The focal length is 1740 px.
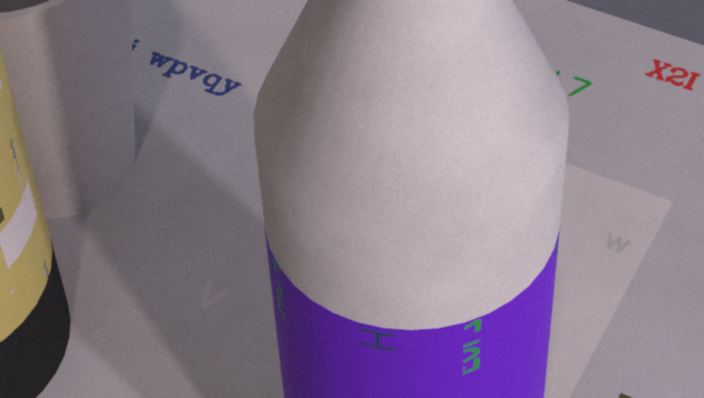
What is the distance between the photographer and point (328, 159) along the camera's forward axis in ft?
1.285

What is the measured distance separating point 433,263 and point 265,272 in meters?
0.228

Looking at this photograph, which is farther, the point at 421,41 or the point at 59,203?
the point at 59,203

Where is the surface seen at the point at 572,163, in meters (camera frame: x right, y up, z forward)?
(0.083, 0.013, 0.651)

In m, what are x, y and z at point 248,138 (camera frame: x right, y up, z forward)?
(-0.040, 0.023, 0.665)

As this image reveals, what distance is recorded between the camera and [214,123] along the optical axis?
2.199ft

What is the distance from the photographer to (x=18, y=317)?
56.0 centimetres

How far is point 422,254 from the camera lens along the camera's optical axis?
0.399 m

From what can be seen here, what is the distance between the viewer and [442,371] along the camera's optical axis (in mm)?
436

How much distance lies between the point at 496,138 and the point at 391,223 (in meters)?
0.030

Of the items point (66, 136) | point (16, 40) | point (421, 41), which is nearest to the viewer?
point (421, 41)

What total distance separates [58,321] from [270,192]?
0.654 feet

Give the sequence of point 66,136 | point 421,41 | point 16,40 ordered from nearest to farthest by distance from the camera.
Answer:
point 421,41
point 16,40
point 66,136

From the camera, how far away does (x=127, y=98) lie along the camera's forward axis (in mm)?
623

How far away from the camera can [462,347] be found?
1.410 feet

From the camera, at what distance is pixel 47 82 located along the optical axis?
0.577 meters

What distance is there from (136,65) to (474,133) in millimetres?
329

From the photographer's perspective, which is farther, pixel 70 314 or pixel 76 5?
pixel 70 314

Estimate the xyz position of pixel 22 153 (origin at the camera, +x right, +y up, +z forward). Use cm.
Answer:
(-10.2, 1.4, 53.8)

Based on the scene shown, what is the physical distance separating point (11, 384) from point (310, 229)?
207 millimetres

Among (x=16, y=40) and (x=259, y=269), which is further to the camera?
(x=259, y=269)

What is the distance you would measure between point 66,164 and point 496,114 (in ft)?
0.873

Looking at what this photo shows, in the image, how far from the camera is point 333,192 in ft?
1.293
